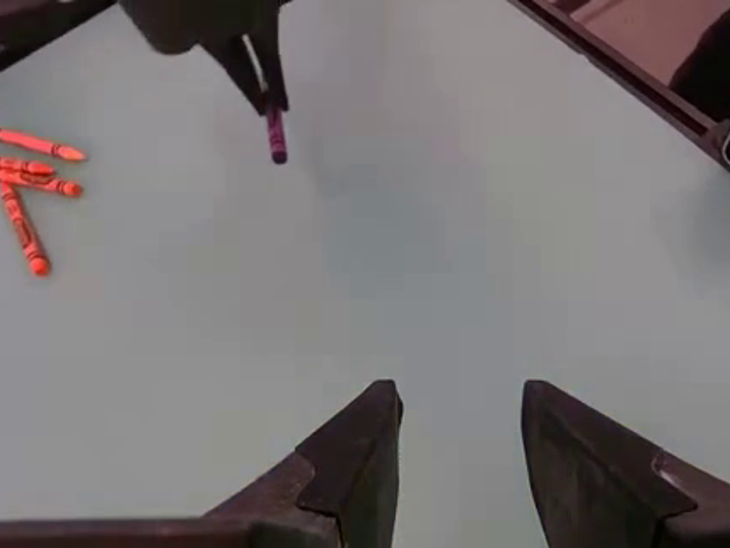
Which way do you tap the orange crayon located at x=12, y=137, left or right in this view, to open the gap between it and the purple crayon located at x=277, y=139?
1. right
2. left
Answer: 2. left
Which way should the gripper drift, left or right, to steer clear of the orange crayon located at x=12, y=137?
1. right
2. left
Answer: 1. right
